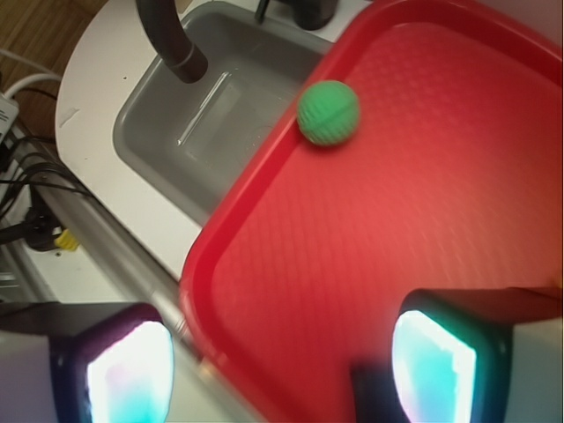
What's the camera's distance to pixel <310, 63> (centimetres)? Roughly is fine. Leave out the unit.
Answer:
25
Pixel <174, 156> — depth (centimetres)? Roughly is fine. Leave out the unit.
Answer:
32
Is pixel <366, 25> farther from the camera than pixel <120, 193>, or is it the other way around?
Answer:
pixel <120, 193>
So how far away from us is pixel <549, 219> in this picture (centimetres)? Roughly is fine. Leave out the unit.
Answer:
16
